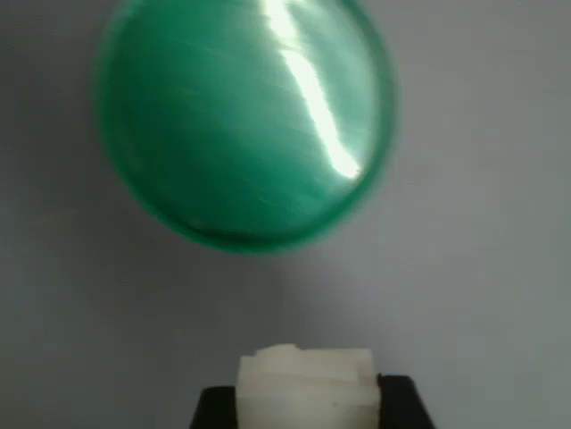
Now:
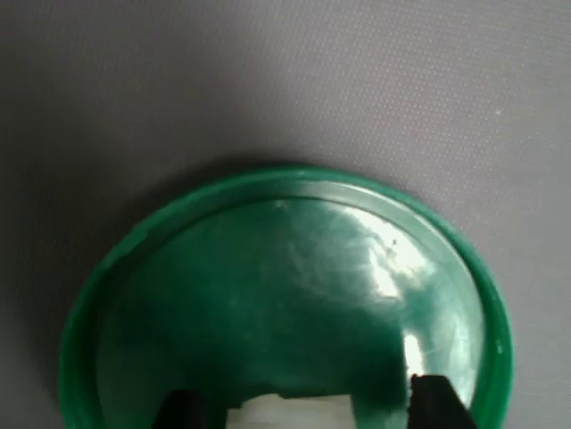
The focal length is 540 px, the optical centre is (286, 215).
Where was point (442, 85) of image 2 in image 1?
out of view
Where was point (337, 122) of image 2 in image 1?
out of view
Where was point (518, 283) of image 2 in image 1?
[400, 37]
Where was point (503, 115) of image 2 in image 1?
out of view
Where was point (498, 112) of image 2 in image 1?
out of view
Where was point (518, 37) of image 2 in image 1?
out of view
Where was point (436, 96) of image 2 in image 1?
out of view
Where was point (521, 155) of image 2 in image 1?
out of view
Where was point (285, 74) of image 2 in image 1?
out of view
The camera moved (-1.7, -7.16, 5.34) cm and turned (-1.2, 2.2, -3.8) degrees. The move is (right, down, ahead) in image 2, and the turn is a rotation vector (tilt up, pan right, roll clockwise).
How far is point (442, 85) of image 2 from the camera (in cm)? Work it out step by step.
Match in image 1: out of view, so can't triangulate
Depth by eye ≈ 10.5 cm
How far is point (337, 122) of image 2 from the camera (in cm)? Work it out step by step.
Match in image 1: out of view, so can't triangulate
Depth by eye ≈ 10.6 cm
